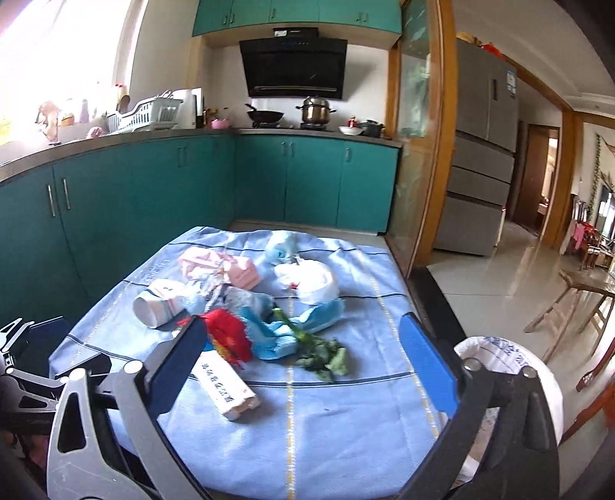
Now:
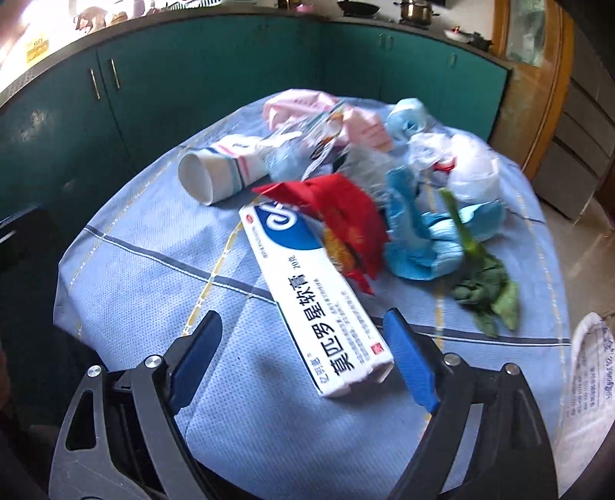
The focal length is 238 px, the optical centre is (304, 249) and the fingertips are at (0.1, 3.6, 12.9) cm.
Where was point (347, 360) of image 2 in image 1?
[231, 397]
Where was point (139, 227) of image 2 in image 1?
[109, 340]
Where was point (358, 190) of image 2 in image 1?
[232, 316]
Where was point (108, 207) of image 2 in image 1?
[83, 324]
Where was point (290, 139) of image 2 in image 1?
[194, 292]
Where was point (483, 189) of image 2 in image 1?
[321, 294]
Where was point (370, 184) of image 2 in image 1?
[240, 312]
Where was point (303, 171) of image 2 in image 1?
[204, 307]
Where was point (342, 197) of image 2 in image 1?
[222, 322]
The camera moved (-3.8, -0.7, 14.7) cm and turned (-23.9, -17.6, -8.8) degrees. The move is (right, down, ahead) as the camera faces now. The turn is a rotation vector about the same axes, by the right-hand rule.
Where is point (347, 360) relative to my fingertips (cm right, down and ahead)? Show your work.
In image 1: (231, 397)
Lens distortion: too large to triangulate
Estimated depth ≈ 10.1 cm
Right of the camera ≈ 2.0 cm
Down from the camera ≈ 5.2 cm
Offset = (right, down, depth) − fingertips = (2.0, 5.2, 10.1) − (0.1, 3.6, 12.9) = (1.9, 1.6, -2.8) cm
Would the fingertips close on that exact spot? maybe
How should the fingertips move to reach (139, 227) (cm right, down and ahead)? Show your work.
In image 1: (109, 340)
Lens distortion: too large to triangulate
Estimated depth ≈ 19.0 cm
Right of the camera ≈ -16.1 cm
Down from the camera ≈ -2.2 cm
Offset = (right, down, depth) − fingertips = (-16.1, -2.2, 19.0) − (0.1, 3.6, 12.9) = (-16.2, -5.8, 6.1) cm
Would the fingertips close on that exact spot? no
